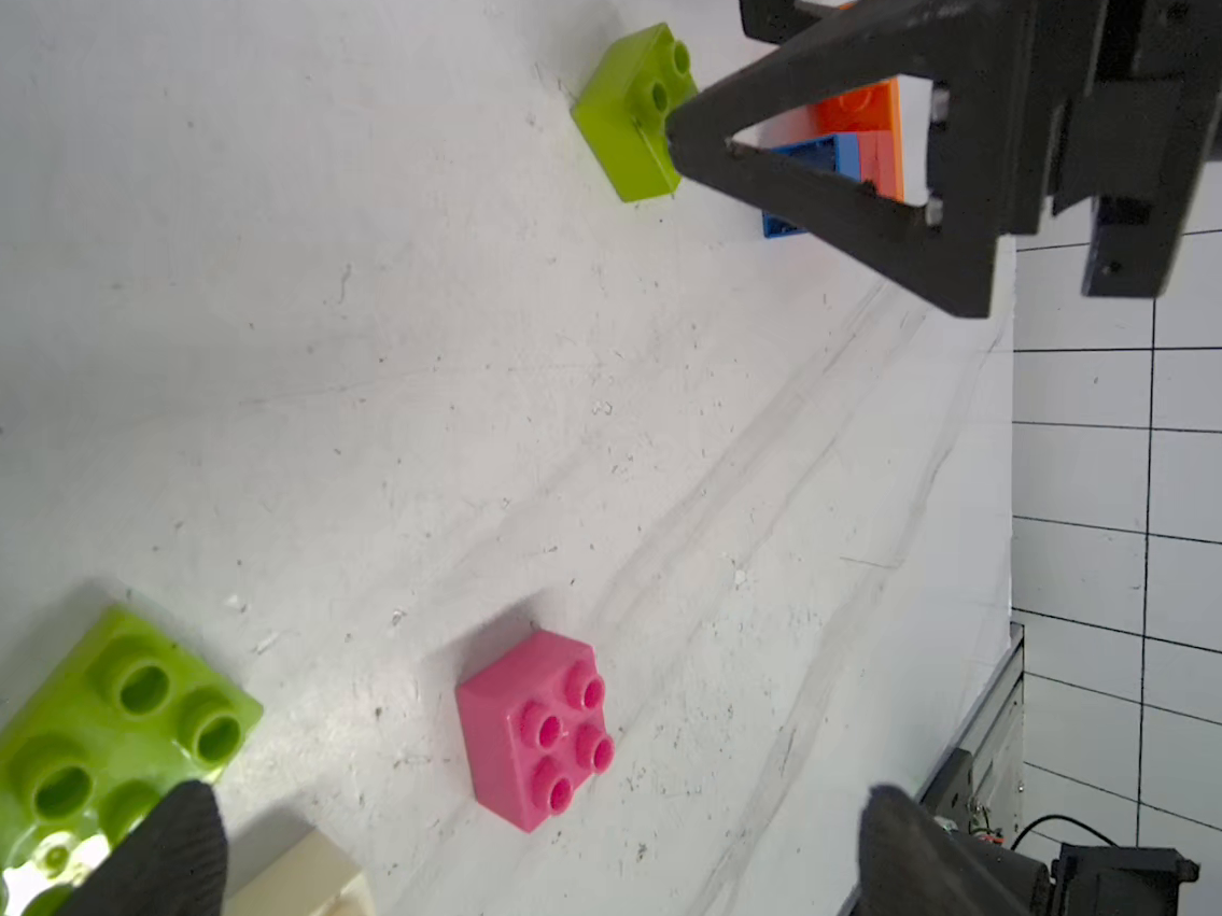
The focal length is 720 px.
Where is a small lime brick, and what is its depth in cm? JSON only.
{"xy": [632, 108], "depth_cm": 19.6}
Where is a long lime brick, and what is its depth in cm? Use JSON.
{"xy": [4, 834], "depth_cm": 10.6}
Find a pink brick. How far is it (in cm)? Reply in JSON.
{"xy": [535, 727], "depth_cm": 17.0}
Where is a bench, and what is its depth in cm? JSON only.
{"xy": [40, 208], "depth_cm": 11.4}
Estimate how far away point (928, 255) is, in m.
0.161
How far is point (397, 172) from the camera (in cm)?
16.2
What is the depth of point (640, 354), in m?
0.231
